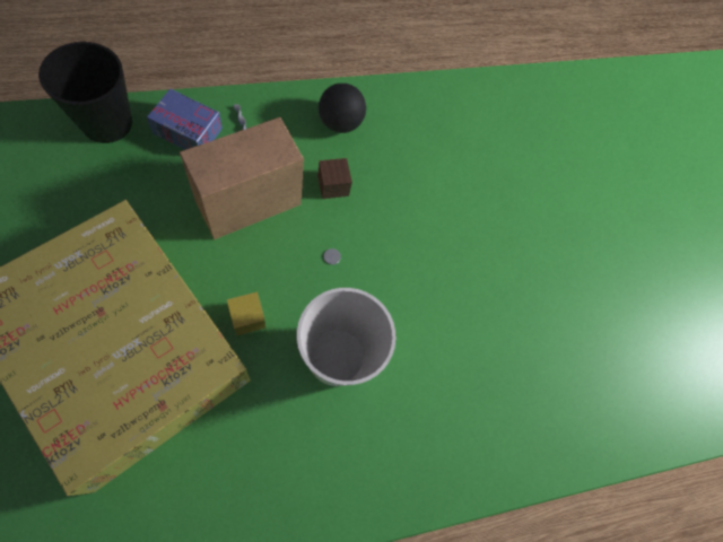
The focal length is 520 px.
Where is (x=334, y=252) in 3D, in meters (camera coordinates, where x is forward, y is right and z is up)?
(0.576, -0.029, 0.021)

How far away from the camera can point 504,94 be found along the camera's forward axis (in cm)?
69.3

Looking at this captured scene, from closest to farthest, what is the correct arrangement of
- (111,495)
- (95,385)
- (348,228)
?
(95,385) → (111,495) → (348,228)

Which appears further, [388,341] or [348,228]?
[348,228]

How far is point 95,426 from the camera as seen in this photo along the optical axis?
16.76 inches

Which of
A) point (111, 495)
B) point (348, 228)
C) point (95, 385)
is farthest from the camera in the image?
point (348, 228)

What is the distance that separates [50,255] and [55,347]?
8.5 centimetres

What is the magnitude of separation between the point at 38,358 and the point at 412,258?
37.2cm

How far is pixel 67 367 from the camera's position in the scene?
439 mm

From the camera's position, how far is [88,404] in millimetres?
431

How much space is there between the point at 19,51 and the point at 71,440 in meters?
1.53

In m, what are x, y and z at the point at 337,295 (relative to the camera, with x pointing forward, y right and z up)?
(0.471, -0.022, -0.022)

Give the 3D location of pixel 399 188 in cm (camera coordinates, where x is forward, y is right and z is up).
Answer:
(61.9, 4.5, 9.8)

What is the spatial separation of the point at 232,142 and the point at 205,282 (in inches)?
5.83

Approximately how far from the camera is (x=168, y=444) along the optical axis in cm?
48.7

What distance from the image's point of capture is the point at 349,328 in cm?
53.4

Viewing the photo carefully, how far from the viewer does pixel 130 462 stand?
460 mm

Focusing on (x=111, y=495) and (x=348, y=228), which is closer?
(x=111, y=495)

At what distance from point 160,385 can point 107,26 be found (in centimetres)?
152.7

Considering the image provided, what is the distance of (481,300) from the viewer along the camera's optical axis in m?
0.58

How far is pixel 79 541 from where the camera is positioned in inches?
17.72

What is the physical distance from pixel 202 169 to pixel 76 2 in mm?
1504

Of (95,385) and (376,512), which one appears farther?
(376,512)
